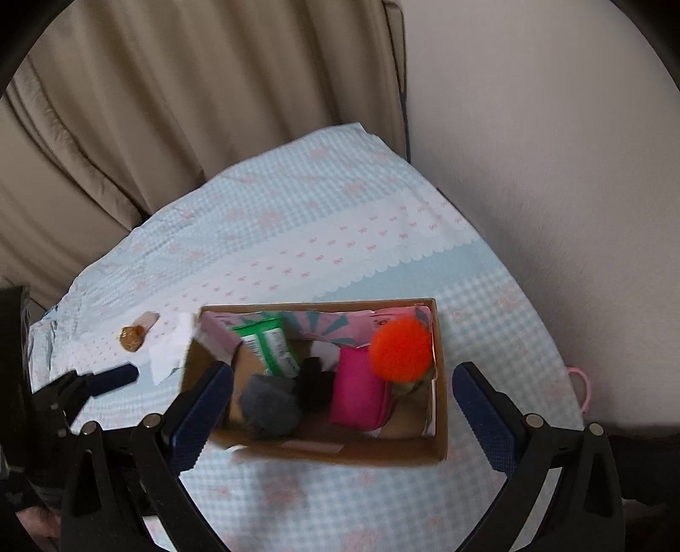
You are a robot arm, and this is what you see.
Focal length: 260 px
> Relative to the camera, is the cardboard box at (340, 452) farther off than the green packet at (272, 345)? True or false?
False.
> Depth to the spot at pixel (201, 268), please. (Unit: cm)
51.8 cm from the camera.
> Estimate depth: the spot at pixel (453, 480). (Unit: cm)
23.0 cm or so.
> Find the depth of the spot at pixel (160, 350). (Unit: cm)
Somewhere near 43.6 cm.
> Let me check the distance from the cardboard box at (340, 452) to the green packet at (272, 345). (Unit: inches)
approx 5.9 in
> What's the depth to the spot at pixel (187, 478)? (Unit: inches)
It's 11.5 in away.
